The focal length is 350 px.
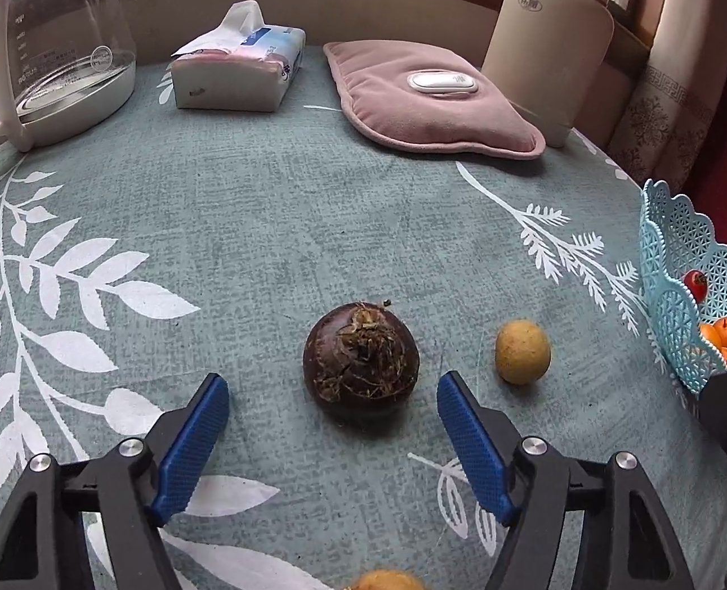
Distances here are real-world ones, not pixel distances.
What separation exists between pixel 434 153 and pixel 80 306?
0.771 feet

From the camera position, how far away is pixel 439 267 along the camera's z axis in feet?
0.564

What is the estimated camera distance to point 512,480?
0.068 meters

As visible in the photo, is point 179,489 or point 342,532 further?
point 342,532

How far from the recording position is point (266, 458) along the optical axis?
106 mm

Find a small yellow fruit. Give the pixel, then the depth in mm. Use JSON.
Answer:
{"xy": [522, 343], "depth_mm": 129}

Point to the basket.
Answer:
(674,252)

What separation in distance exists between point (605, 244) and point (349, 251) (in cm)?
20.4

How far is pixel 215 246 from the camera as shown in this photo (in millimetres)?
152

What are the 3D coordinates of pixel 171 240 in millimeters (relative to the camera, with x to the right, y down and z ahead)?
(-93, -26, 149)

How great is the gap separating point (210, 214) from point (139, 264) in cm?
4.5

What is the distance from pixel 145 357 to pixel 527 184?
0.879 feet

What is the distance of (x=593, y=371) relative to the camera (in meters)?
0.150

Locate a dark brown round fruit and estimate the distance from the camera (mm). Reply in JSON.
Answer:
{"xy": [362, 360], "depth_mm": 112}

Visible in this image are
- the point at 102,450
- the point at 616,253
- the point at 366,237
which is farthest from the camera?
the point at 616,253

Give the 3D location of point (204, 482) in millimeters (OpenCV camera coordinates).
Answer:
(-52, 65, 96)

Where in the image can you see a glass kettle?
(55, 44)

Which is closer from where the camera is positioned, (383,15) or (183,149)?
(183,149)

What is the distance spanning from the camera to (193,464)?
79 millimetres

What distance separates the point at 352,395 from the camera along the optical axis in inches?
4.30

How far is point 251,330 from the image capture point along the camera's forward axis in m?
0.133
